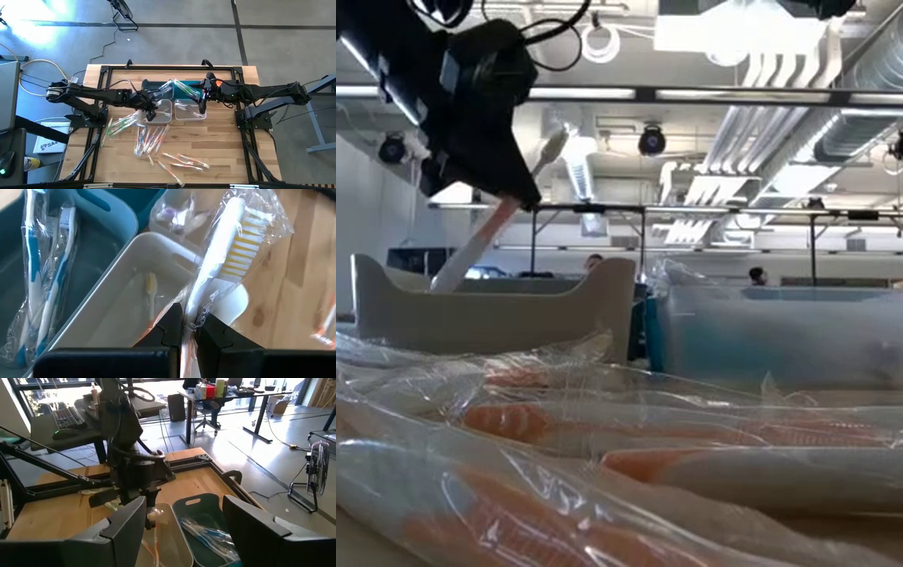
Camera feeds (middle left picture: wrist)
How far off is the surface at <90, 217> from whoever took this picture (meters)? Around 0.230 m
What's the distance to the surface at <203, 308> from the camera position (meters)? Around 0.078 m
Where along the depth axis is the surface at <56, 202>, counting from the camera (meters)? Around 0.203 m
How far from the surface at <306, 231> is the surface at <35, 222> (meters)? Around 0.484 m
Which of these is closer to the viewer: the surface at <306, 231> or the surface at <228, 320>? The surface at <228, 320>
